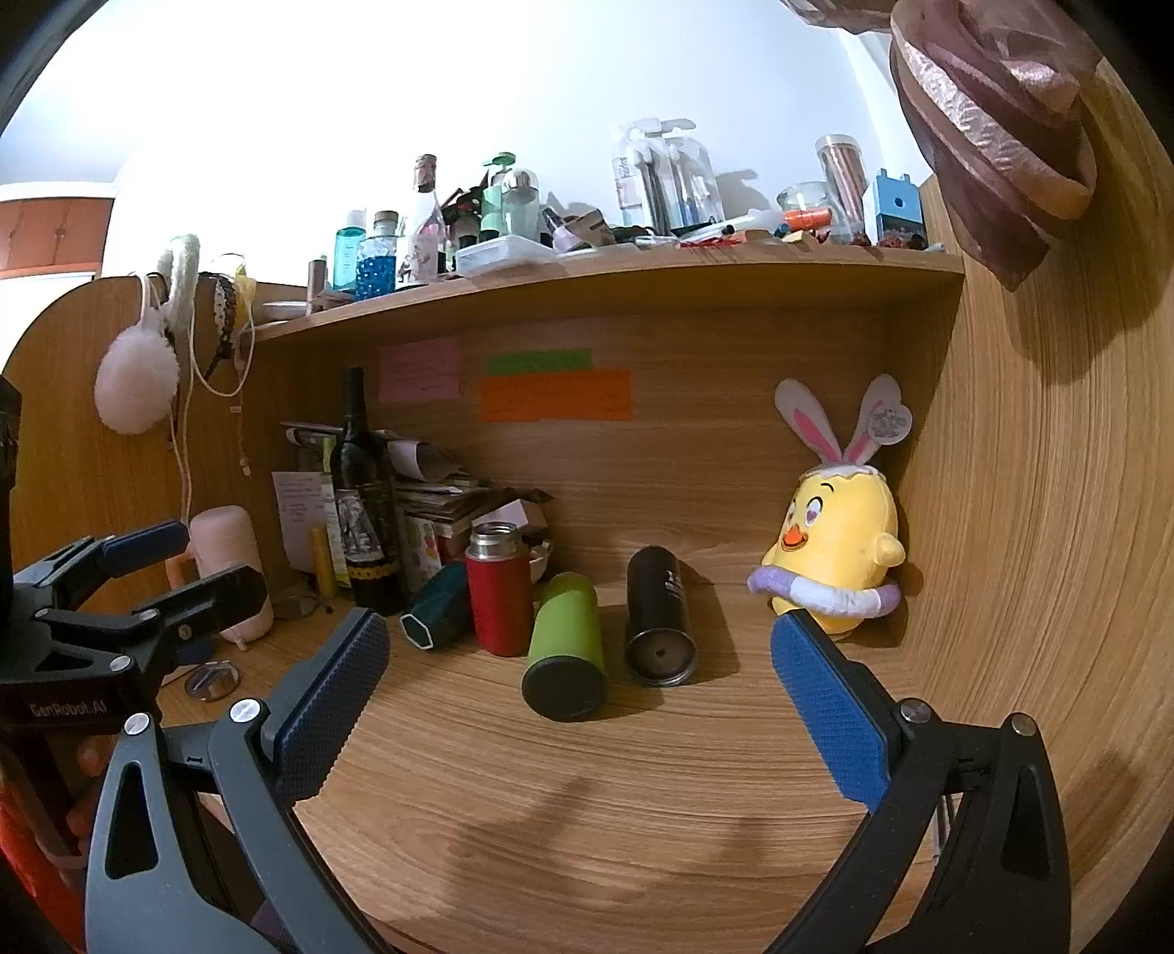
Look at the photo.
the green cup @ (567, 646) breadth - 6.0 cm
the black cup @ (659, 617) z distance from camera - 37.9 cm
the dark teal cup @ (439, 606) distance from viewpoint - 42.9 cm
